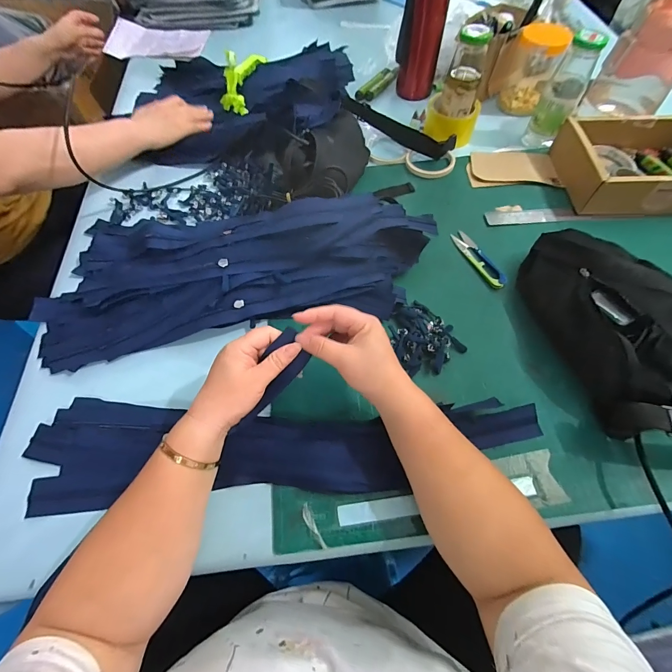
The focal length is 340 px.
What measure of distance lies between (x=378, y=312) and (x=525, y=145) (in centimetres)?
48.9

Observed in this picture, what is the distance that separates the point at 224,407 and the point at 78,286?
0.36 m

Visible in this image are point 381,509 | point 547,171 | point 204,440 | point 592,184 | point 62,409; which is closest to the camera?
point 204,440

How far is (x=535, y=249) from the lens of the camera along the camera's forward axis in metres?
0.48

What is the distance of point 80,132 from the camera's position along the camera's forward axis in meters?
0.53

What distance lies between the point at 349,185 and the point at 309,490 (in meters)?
0.46

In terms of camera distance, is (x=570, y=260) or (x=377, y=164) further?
(x=377, y=164)

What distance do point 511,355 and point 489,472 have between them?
0.625 ft

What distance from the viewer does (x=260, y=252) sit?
0.47m

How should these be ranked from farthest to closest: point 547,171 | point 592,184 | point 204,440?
point 547,171 → point 592,184 → point 204,440

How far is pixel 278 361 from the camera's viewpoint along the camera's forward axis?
352 mm

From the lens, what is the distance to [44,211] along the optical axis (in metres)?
0.73

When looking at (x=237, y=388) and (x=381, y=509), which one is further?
(x=381, y=509)

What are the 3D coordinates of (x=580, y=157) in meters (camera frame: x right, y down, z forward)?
(0.391, -0.286, 0.541)

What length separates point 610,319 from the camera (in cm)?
38.2

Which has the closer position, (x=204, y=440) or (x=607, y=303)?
(x=204, y=440)

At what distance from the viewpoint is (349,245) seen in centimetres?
48.2

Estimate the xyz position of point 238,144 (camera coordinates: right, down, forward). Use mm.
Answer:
(-183, -358, 632)

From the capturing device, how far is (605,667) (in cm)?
21.1

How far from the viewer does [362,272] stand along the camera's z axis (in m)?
0.48

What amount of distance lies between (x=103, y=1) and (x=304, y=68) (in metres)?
1.18

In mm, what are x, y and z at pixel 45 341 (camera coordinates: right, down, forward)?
(-397, 7, 463)

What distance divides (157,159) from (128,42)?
54.1 centimetres
